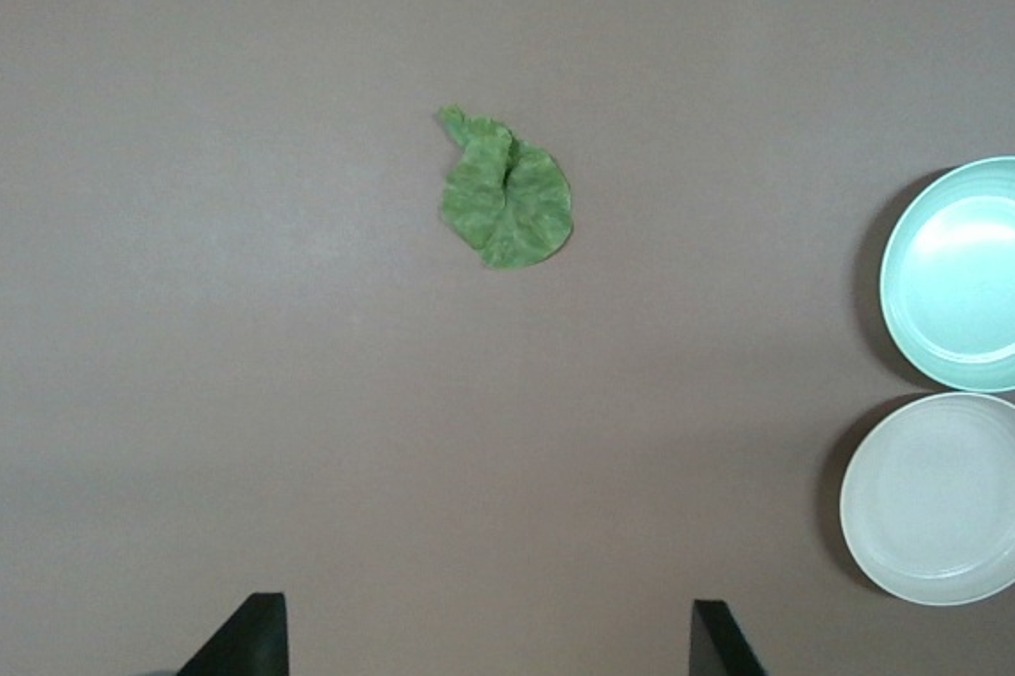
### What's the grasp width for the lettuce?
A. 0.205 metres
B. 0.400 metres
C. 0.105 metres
C

